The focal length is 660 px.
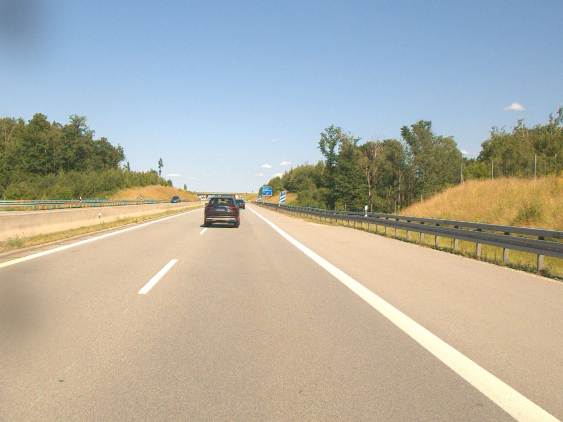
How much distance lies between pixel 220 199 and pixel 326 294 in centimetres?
2195

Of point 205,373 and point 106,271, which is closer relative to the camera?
point 205,373

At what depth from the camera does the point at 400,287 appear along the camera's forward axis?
1206 centimetres

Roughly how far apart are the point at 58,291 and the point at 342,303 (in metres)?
4.57

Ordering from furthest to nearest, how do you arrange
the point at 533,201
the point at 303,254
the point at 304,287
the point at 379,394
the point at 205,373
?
the point at 533,201
the point at 303,254
the point at 304,287
the point at 205,373
the point at 379,394

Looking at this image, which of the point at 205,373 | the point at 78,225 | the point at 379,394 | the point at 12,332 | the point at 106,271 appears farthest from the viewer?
the point at 78,225

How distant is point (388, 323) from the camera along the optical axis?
8.37m

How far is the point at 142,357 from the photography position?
6.43 m

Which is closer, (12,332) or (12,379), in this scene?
(12,379)

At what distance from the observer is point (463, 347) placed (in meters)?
7.10

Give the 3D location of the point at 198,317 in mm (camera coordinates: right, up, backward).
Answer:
(-1081, -1321, -8573)

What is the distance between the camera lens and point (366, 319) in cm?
877

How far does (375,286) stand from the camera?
1205cm

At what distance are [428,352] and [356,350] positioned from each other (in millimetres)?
744

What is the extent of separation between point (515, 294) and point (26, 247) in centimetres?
1354

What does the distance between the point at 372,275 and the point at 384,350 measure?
6.81 m

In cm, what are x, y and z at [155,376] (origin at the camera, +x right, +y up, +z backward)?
(-109, -136, -569)

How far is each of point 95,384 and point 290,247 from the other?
1621cm

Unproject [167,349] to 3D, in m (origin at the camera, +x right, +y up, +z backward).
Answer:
(-1.17, -1.36, -6.80)

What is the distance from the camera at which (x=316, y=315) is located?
893cm

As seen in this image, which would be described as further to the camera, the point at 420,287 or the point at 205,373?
the point at 420,287

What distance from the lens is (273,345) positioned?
700 cm

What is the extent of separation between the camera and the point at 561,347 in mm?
7211
